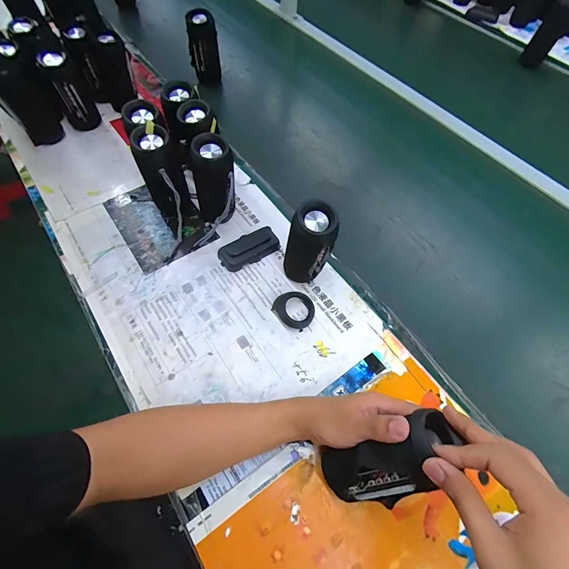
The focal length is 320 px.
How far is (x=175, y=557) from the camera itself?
0.414 metres

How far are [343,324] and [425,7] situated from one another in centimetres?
137.0

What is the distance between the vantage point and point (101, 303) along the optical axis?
1.679 ft

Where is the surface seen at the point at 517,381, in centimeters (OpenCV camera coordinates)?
(36.3, 15.1, 49.3)

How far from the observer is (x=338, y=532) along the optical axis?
377mm

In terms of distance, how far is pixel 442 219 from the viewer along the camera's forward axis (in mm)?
743

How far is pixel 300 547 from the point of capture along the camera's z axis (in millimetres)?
367

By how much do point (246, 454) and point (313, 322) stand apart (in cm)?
21.2

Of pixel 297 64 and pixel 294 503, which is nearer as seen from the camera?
pixel 294 503

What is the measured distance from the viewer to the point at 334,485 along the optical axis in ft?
1.194

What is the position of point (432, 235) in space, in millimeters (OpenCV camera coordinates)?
(297, -99, 637)

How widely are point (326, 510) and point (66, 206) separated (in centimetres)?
66.2

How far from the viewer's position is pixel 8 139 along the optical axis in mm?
710

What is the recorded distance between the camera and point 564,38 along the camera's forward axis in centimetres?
108.7

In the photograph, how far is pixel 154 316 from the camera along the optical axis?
1.662 feet

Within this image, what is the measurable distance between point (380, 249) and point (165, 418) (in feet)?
1.530

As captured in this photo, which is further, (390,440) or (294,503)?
(294,503)

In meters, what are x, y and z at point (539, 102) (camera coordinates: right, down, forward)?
(0.825, -0.589, 1.027)

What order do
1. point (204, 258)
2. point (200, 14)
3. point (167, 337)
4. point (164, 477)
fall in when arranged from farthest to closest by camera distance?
1. point (200, 14)
2. point (204, 258)
3. point (167, 337)
4. point (164, 477)

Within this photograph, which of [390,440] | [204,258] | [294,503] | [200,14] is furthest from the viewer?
[200,14]

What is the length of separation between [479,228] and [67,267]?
0.834 m

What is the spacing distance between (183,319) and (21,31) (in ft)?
2.317

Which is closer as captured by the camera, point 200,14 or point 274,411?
point 274,411
